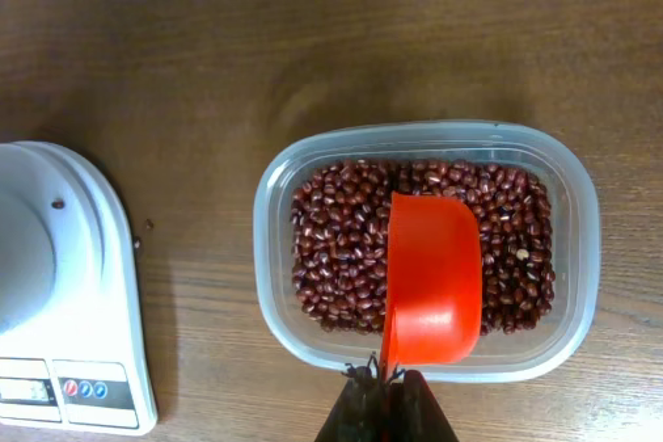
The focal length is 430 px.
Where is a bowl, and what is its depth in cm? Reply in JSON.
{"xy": [510, 358], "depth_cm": 19.4}
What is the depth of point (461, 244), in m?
0.124
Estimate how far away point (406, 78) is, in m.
0.263
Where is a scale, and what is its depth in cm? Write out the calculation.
Pixel: (64, 379)
Edges: (68, 150), (68, 429)
Size in the image = 429 - 150 = 279 px
True size ≈ 21.8 cm
Distance = focal length * true size / size in the image = 430 * 21.8 / 279 = 33.6 cm
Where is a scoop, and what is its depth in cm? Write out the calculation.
Pixel: (434, 266)
Edges: (429, 363), (439, 197)
Size in the image = sqrt((439 - 429)^2 + (363 - 197)^2) = 166 px
True size ≈ 5.0 cm
Distance = focal length * true size / size in the image = 430 * 5.0 / 166 = 13.0 cm
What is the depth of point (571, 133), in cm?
24.5
